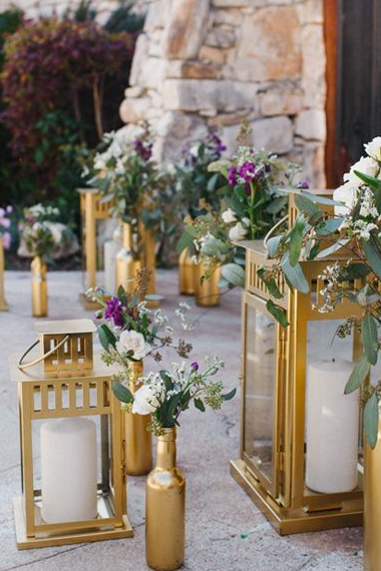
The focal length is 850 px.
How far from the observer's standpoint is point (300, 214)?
1.63 metres

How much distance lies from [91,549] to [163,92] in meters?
3.55

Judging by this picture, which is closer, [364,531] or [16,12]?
[364,531]

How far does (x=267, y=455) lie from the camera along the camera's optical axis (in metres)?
2.07

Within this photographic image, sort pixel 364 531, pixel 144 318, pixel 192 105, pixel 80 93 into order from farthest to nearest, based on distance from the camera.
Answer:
1. pixel 80 93
2. pixel 192 105
3. pixel 144 318
4. pixel 364 531

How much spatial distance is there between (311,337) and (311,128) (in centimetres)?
194

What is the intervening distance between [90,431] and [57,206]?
13.7ft

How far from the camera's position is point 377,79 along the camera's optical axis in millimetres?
4432

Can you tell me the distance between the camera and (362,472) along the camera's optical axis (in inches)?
78.3

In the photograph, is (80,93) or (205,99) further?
(80,93)

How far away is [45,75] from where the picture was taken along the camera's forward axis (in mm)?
5783

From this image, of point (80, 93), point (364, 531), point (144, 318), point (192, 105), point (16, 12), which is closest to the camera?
point (364, 531)

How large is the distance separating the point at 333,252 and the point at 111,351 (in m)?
0.51

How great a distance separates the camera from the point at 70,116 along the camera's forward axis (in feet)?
19.9

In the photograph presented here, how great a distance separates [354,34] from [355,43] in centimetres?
5

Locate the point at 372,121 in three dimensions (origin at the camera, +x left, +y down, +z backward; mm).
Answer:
(-974, -877, -4490)

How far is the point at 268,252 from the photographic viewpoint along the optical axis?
1719mm

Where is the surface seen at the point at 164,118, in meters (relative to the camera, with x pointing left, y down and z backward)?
(0.15, -0.96, -4.86)

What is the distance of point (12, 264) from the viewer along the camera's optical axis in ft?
17.8

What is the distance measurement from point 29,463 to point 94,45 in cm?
453

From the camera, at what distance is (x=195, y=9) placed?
4.70 meters

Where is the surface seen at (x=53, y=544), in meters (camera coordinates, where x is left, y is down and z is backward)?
(0.28, 0.53, -1.79)

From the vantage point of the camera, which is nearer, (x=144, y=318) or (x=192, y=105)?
(x=144, y=318)
